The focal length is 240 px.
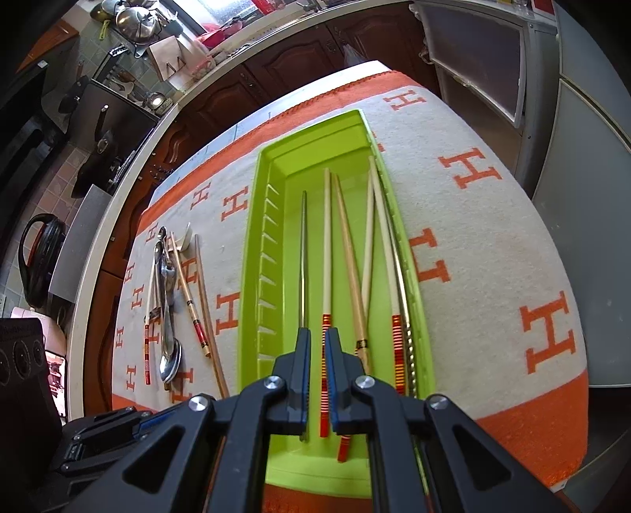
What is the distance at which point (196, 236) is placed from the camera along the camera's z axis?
1.019ft

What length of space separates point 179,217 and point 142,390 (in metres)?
0.296

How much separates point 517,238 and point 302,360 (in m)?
0.171

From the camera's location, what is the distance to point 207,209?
1.081 ft

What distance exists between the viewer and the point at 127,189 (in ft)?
1.721

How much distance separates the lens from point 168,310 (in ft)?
0.891

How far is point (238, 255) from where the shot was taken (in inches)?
10.01

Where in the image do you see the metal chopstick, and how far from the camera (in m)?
(303,253), 0.207 m

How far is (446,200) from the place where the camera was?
6.66 inches

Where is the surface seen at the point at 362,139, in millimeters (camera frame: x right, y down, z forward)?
(48, -138, 221)

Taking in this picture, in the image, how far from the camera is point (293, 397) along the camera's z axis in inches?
2.92

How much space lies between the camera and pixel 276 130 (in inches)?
13.08

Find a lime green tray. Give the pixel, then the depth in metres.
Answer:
[252, 276], 0.179 metres

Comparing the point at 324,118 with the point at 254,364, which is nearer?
the point at 254,364

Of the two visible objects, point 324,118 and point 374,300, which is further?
point 324,118

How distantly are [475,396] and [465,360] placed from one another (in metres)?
0.025

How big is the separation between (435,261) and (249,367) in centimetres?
14.9

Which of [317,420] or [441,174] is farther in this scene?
[441,174]

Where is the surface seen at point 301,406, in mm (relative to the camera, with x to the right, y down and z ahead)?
(-5, 44, 71)
